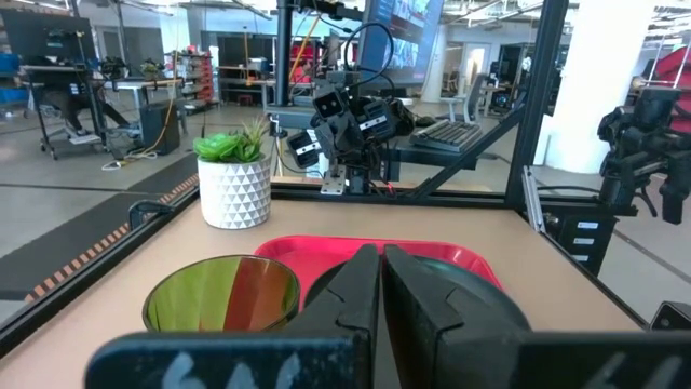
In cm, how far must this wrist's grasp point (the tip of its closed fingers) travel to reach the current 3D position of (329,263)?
41.1

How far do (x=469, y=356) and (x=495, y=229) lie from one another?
682 mm

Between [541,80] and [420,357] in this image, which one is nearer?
[420,357]

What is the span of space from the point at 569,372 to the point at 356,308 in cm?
3.7

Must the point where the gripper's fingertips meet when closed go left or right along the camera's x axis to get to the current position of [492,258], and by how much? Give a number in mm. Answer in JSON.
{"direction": "right", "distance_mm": 225}

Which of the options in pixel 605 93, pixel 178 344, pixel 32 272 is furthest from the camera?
pixel 605 93

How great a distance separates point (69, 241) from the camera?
2344mm

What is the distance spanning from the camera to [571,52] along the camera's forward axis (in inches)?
147.74

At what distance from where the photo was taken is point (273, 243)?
514mm

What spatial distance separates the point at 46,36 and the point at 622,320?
5.433 metres

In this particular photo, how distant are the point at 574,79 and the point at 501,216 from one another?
13.098 feet

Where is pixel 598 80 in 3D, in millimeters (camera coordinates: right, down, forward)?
(2670, -1272, 3709)

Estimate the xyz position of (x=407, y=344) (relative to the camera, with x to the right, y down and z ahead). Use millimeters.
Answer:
(13, 32, 77)

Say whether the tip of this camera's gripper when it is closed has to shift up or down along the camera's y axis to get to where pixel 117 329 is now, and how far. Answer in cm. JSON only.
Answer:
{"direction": "down", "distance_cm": 12.5}

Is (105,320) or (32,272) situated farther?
(32,272)

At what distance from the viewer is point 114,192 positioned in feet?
10.294

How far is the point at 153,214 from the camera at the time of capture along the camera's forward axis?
1.980ft

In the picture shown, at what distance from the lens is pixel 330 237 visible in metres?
0.594

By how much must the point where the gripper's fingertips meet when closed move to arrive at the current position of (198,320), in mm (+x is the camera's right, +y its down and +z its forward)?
(-108, 59, 115)

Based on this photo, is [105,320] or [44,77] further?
[44,77]

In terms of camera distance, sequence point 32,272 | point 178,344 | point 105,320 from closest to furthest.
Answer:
point 178,344 < point 105,320 < point 32,272

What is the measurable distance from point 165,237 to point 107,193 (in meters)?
3.148

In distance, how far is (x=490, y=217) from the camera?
2.369ft

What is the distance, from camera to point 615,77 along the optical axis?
11.946 ft

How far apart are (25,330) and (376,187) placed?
593mm

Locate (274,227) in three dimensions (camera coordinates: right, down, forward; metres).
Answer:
(-0.132, 0.050, 0.625)

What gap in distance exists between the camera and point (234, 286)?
24.5cm
